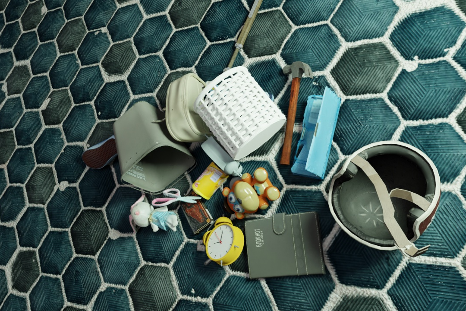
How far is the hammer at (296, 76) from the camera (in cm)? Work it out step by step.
Edges: (292, 62), (289, 164)
Actual span parallel to the image plane ≈ 29.0 cm
Apparent span = sqrt((292 - 289)^2 + (164 - 62)^2) = 102 px
Focal length ≈ 400 px
Distance = focal length * actual span / apparent span = 400 * 29.0 / 102 = 113.7 cm
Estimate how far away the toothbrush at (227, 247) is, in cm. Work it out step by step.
Edges: (224, 224), (224, 265)
Actual span parallel to the image plane ≈ 11.8 cm
Apparent span = 265 - 224 = 41 px
Distance = focal length * actual span / apparent span = 400 * 11.8 / 41 = 115.1 cm
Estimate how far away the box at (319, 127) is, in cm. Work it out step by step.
Edges: (327, 86), (306, 176)
Actual span parallel to the image plane ≈ 24.5 cm
Apparent span = sqrt((327 - 306)^2 + (176 - 86)^2) = 92 px
Distance = focal length * actual span / apparent span = 400 * 24.5 / 92 = 106.5 cm
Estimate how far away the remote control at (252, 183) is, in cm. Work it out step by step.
Edges: (228, 185), (272, 184)
Actual span parallel to the image plane ≈ 12.8 cm
Apparent span = sqrt((272 - 228)^2 + (185 - 184)^2) = 44 px
Distance = focal length * actual span / apparent span = 400 * 12.8 / 44 = 116.4 cm
